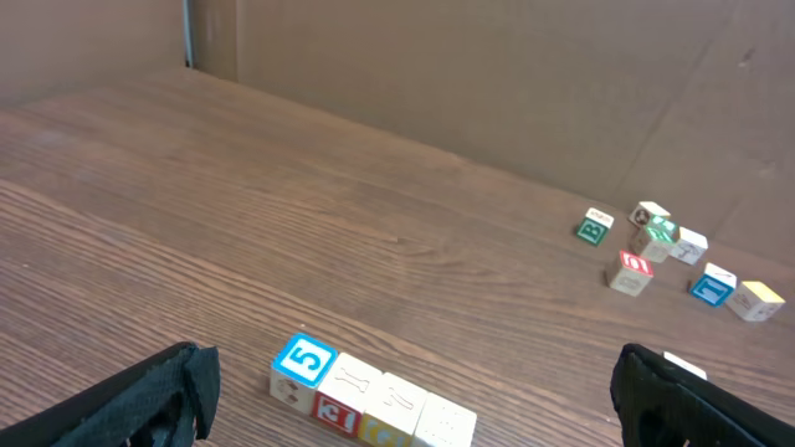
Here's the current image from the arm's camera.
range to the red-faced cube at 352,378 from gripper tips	15.6 cm
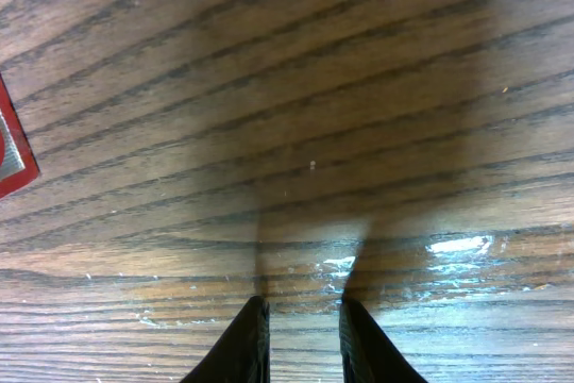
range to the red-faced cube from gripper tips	8.7 cm
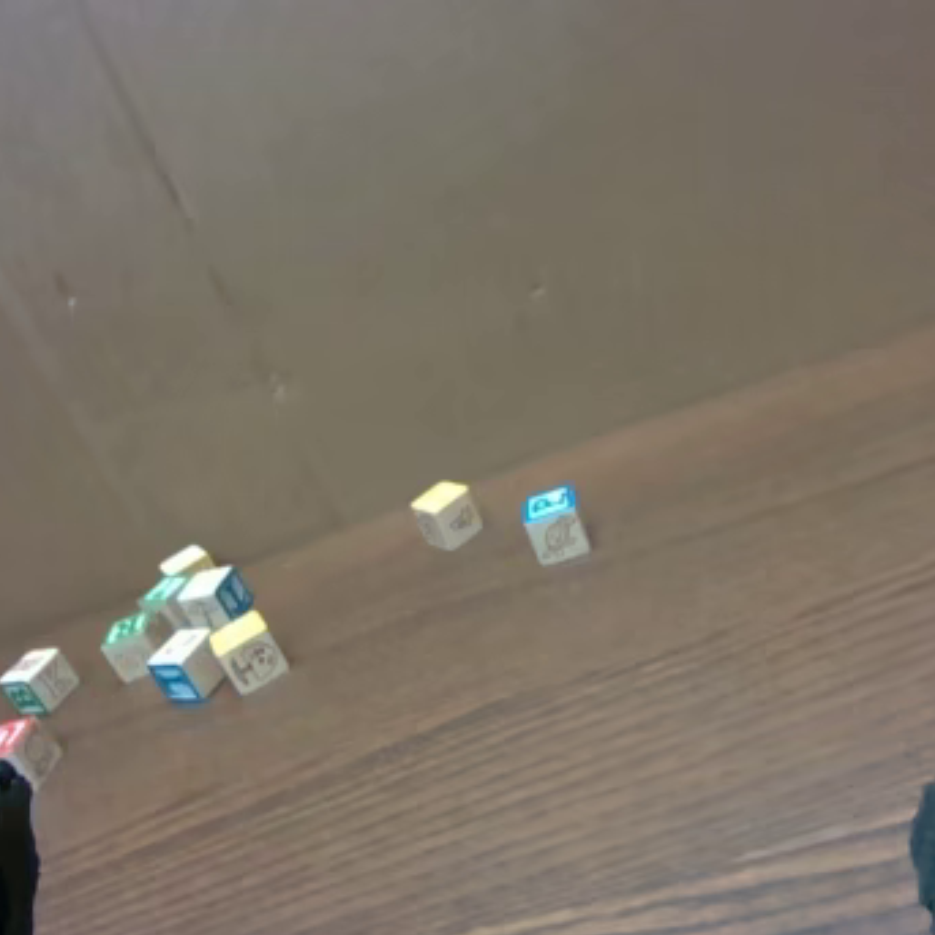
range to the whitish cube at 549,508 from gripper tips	40.2 cm
